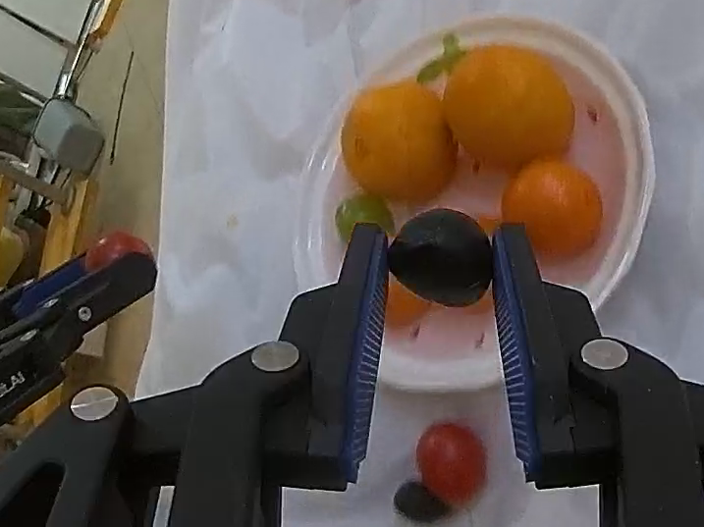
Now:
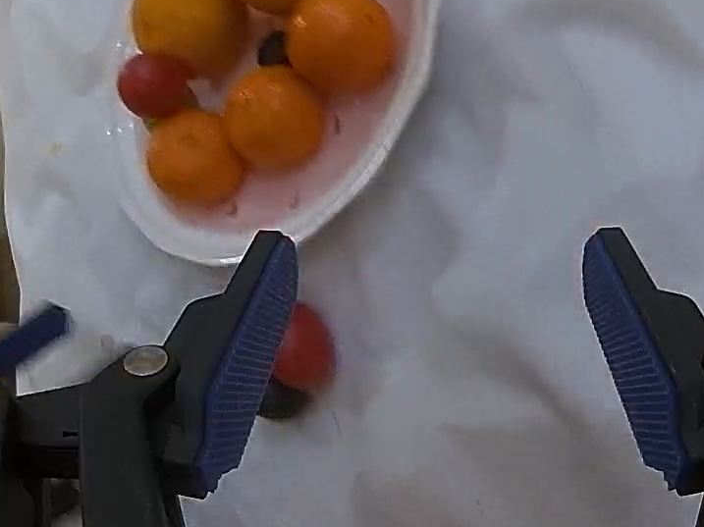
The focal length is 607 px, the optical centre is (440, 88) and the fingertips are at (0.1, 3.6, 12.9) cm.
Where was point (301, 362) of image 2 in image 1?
[452, 476]
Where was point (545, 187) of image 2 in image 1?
out of view
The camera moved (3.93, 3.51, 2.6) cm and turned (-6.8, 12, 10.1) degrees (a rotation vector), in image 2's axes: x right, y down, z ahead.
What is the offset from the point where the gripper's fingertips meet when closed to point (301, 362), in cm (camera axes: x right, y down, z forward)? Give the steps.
In image 1: (452, 476)
Lens distortion: too large to triangulate
Depth ≈ 21.2 cm
Right of the camera ≈ -5.3 cm
Down from the camera ≈ 10.5 cm
Offset = (right, down, depth) − fingertips = (-5.3, 10.5, 21.2) − (0.1, 3.6, 12.9) = (-5.4, 6.9, 8.3) cm
If I closed now, would that point be between the fingertips? no
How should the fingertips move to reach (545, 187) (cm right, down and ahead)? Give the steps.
In image 1: out of view, so can't triangulate
Depth ≈ 19.8 cm
Right of the camera = (x − centre x) × depth / focal length = (545 − 440) × 19.8 / 607 = 3.4 cm
Down from the camera = (y − centre y) × depth / focal length = (187 − 88) × 19.8 / 607 = 3.2 cm
Offset = (right, down, depth) − fingertips = (3.4, 3.2, 19.8) − (0.1, 3.6, 12.9) = (3.3, -0.4, 6.9) cm
If I closed now, would that point be between the fingertips? no
